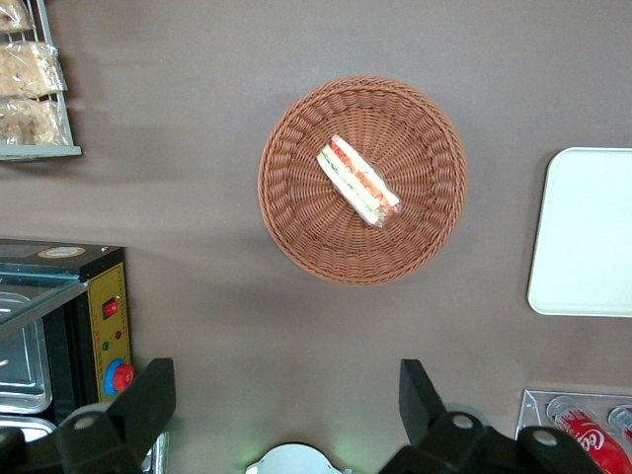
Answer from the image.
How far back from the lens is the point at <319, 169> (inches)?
Approximately 22.6 inches
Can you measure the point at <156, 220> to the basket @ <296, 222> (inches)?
Approximately 9.1 inches
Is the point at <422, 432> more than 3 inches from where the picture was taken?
Yes
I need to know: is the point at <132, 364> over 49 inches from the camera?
No
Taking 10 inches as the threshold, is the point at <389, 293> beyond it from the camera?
Yes
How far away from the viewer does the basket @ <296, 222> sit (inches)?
Approximately 23.4 inches
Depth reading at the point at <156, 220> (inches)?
Approximately 24.5 inches
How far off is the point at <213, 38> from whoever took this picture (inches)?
Approximately 21.7 inches
